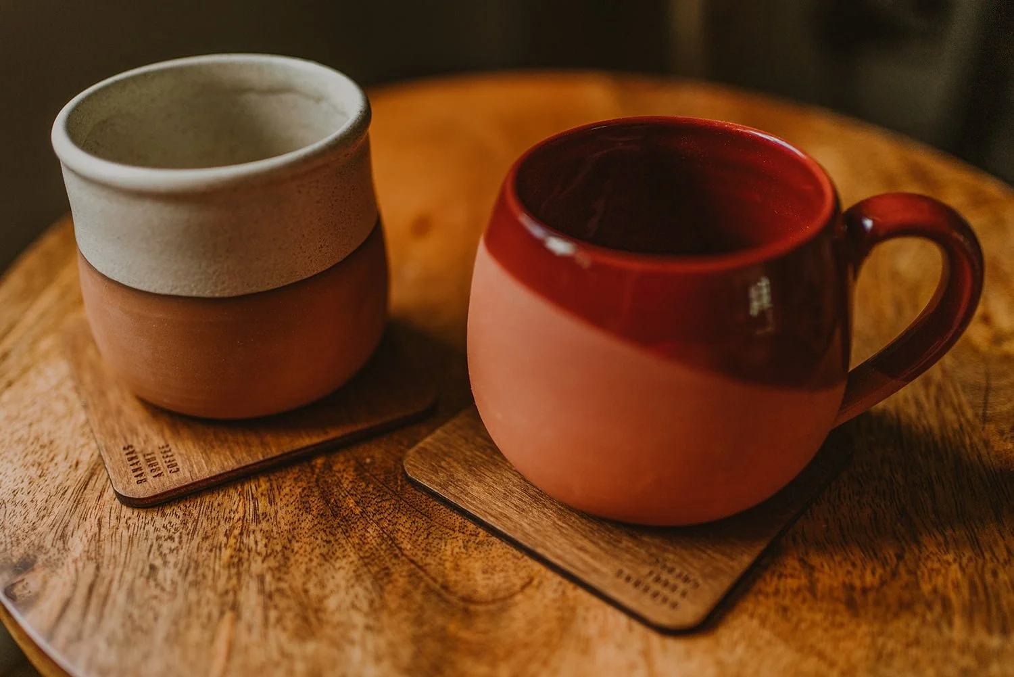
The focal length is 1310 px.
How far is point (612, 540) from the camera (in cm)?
30.6
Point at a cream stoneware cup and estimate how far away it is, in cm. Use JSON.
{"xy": [228, 230], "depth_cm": 30.9}
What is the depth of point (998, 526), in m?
0.313
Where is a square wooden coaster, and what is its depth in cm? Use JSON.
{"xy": [608, 546], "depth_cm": 30.5}
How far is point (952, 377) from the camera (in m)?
0.365
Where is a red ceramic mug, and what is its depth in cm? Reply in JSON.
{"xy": [687, 312], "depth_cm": 27.0}
